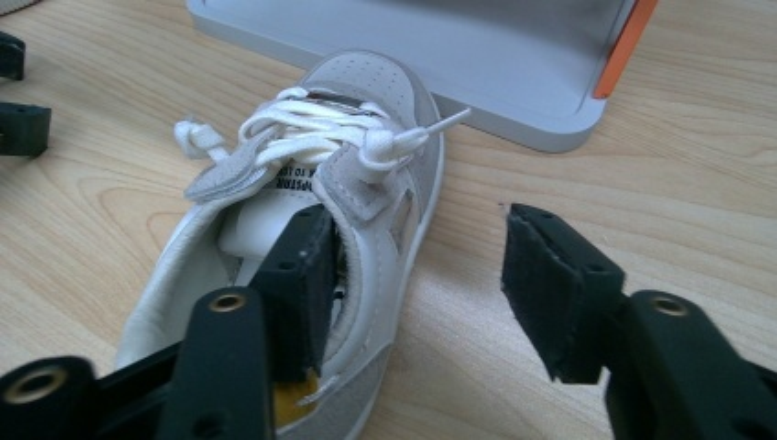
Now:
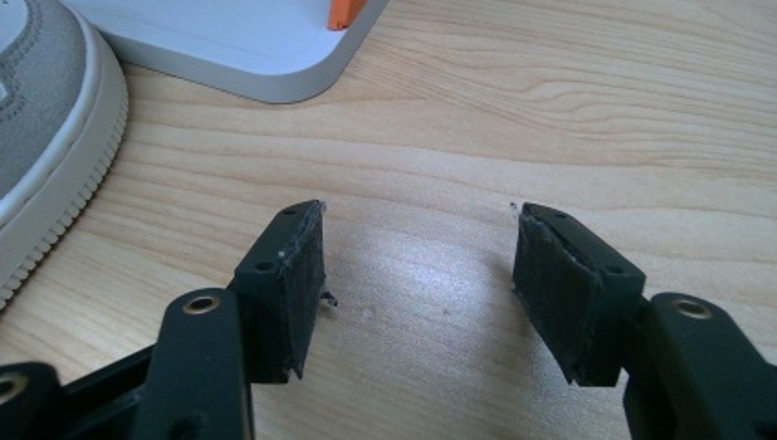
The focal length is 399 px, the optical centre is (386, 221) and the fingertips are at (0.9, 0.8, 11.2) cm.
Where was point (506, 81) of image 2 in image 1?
[731, 147]
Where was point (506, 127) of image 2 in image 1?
[739, 186]
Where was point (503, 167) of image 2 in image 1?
[742, 220]
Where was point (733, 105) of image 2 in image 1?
out of view
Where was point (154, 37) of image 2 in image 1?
[459, 95]
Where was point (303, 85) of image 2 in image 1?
[575, 141]
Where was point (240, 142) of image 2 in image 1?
[527, 181]
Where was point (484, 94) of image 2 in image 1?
[715, 157]
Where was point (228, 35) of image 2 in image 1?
[511, 96]
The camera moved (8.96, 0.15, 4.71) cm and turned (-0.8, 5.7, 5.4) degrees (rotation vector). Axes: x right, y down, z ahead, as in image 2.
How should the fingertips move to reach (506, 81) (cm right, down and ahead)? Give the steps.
Same point in image 1: (731, 147)
Lens distortion: small
With the camera's turn undone = (731, 147) rotated by (0.8, -5.7, -5.4) degrees = (660, 119)
Shift in x = 660 - 506 = 154 px
Pixels from centre = 660 - 386 = 274 px
Depth = (focal length · move right - pixels from centre · move ahead) / shift = (399 · 8.96 - 274 · 4.71) / 154 = (3575.04 - 1290.54) / 154 = 2284.5 / 154 = 14.8 cm
Right of the camera = (x - centre x) · depth / focal length = (506 - 386) · 14.8 / 399 = 4.5 cm
Down from the camera = (y - centre y) · depth / focal length = (81 - 221) · 14.8 / 399 = -5.2 cm
From the fingertips = (right, down, depth) - fingertips = (4.5, -5.2, 14.8) - (0.9, 0.8, 11.2) = (3.6, -6.0, 3.6) cm
Would the fingertips close on that exact spot? no
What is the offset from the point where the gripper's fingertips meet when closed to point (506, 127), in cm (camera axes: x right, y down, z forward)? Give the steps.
Same point in image 1: (739, 186)
Lens distortion: small
With the camera's turn undone = (739, 186) rotated by (0.8, -5.7, -5.4) degrees = (670, 154)
Shift in x = 670 - 506 = 164 px
Pixels from centre = 670 - 386 = 284 px
Depth = (focal length · move right - pixels from centre · move ahead) / shift = (399 · 8.96 - 284 · 4.71) / 164 = (3575.04 - 1337.64) / 164 = 2237.4 / 164 = 13.6 cm
Right of the camera = (x - centre x) · depth / focal length = (506 - 386) · 13.6 / 399 = 4.1 cm
Down from the camera = (y - centre y) · depth / focal length = (127 - 221) · 13.6 / 399 = -3.2 cm
From the fingertips = (right, down, depth) - fingertips = (4.1, -3.2, 13.6) - (0.9, 0.8, 11.2) = (3.2, -4.0, 2.4) cm
Would the fingertips close on that exact spot? no
